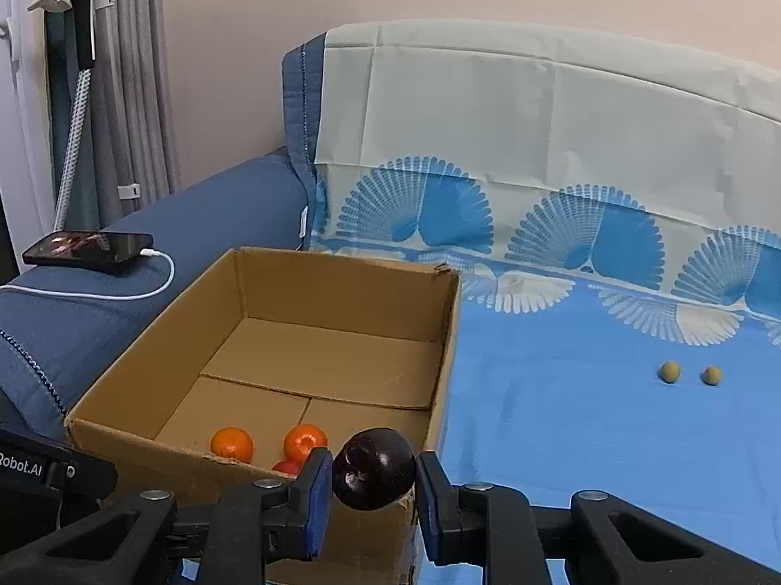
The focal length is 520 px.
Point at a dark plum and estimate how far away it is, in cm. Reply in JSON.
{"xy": [374, 467], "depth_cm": 13.4}
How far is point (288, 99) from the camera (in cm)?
85.8
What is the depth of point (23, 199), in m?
1.035
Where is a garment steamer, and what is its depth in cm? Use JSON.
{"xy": [79, 17], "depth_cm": 69.7}
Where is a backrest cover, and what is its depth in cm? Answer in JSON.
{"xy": [587, 121], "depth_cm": 73.6}
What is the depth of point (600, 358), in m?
0.650
